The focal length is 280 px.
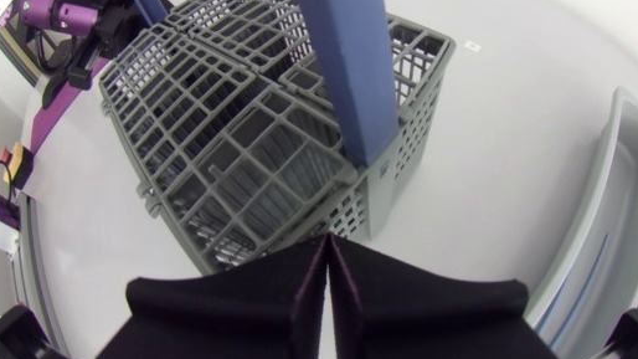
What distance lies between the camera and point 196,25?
0.532ft

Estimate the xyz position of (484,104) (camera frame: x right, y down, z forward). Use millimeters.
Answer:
(158, -70, 230)

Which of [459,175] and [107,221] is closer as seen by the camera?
[459,175]

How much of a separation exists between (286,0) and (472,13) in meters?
0.293

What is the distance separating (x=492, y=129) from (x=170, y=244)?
31.0 centimetres

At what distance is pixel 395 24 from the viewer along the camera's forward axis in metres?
0.126

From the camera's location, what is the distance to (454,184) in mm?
205

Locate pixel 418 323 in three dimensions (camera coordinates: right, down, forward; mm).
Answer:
(16, 24, 40)

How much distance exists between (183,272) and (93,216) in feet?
0.566

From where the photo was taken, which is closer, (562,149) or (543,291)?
(543,291)

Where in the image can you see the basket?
(243,143)

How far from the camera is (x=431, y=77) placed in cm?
11.7

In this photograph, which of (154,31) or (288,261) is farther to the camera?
(154,31)

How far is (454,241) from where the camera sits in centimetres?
18.6

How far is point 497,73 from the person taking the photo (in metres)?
0.244

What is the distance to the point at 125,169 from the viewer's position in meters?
0.285

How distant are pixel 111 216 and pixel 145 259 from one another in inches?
3.35

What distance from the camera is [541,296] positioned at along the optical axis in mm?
117
